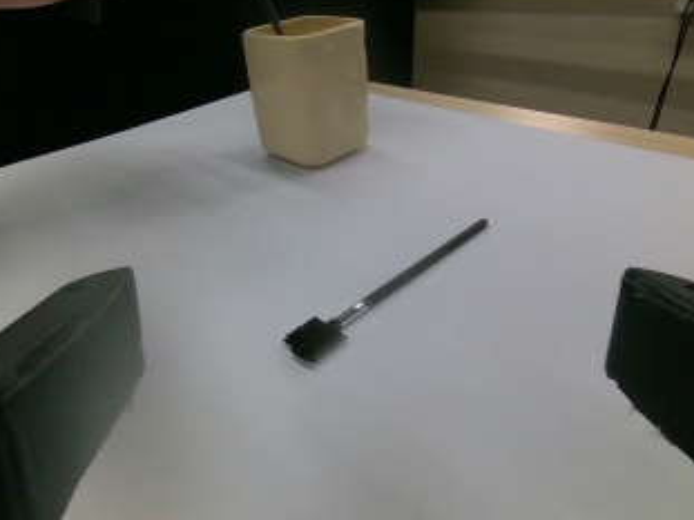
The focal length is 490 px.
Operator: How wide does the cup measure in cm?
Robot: Something like 9.7 cm.
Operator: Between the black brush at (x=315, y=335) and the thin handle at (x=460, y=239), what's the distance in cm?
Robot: roughly 11.9 cm
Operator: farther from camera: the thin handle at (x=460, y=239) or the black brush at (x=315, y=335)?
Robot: I think the thin handle.
